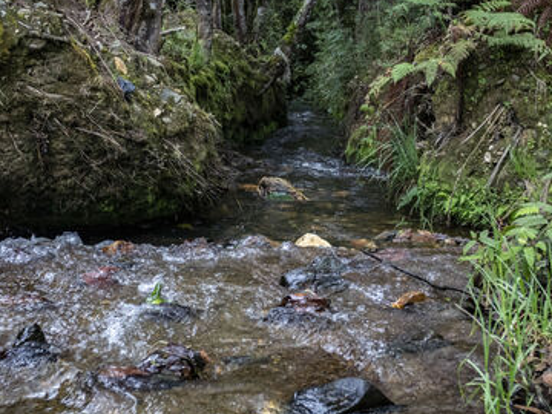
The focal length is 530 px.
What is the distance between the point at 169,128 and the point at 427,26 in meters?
3.94

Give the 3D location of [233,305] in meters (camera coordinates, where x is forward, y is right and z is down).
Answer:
(2.93, -0.24, 0.56)

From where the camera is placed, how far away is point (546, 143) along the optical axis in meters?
5.38

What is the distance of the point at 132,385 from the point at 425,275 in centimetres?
222

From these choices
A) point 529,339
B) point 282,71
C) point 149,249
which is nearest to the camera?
point 529,339

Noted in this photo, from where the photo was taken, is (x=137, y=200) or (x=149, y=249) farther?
(x=137, y=200)

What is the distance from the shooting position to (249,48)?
12922mm

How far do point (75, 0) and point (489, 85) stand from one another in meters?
5.11

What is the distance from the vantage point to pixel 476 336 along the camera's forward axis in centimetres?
256

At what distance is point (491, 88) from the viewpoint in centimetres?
608

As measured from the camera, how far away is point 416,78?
7021 millimetres

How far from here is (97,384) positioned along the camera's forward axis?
6.53 ft

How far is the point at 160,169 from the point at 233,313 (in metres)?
2.50

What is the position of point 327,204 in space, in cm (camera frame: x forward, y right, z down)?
(636, 60, -2)

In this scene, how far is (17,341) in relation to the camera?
7.35 ft

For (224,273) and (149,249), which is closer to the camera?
(224,273)

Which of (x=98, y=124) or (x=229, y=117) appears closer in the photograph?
(x=98, y=124)

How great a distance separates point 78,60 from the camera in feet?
15.7

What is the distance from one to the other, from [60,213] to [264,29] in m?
12.8

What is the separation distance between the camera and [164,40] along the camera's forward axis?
26.1 feet

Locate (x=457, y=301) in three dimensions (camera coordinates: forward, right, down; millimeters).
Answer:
(3133, 1057, 556)

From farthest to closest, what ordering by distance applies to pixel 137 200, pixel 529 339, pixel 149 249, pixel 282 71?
pixel 282 71 > pixel 137 200 > pixel 149 249 > pixel 529 339

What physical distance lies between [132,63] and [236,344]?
159 inches
